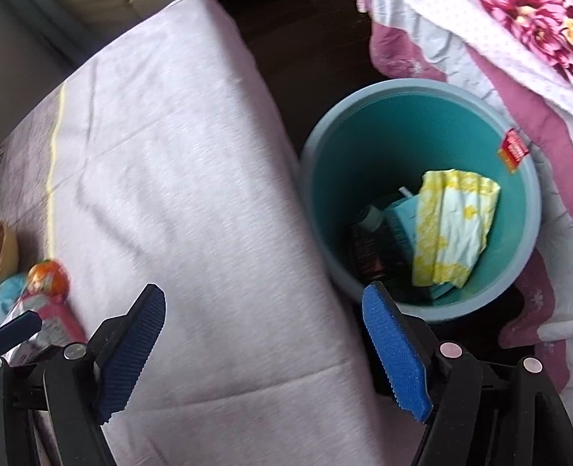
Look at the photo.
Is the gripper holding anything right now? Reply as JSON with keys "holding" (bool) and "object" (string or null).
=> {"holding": false, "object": null}
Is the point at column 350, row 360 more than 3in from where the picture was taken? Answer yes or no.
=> yes
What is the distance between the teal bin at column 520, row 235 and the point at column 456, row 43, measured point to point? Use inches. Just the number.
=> 11.6
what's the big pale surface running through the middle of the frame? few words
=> a light grey fabric-covered surface
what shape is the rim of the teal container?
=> Its rim is round.
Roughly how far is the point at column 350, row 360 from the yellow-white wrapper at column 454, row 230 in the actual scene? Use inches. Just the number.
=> 8.2
